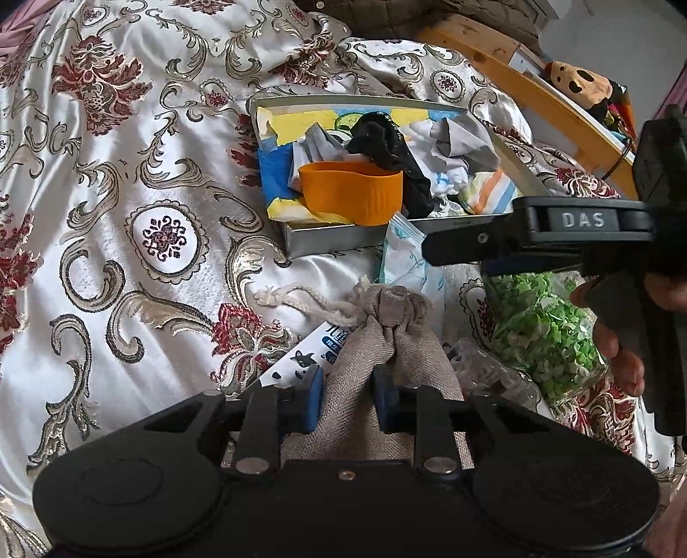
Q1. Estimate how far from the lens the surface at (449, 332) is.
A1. 27.0 centimetres

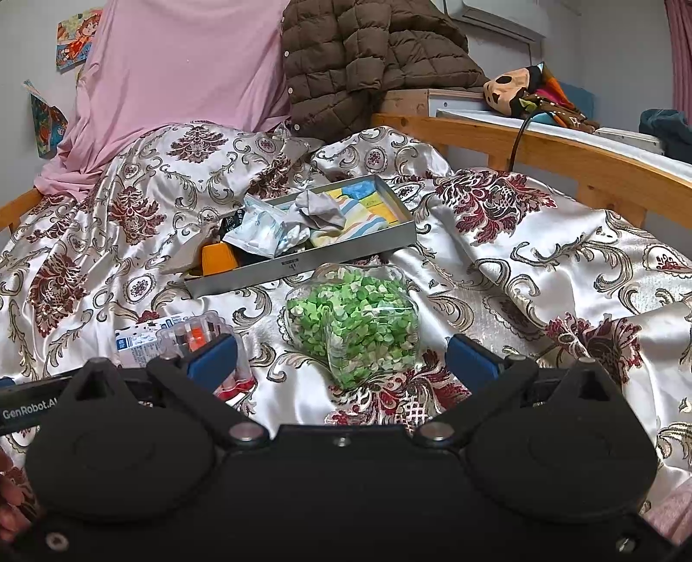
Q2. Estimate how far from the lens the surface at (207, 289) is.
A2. 45.6 centimetres

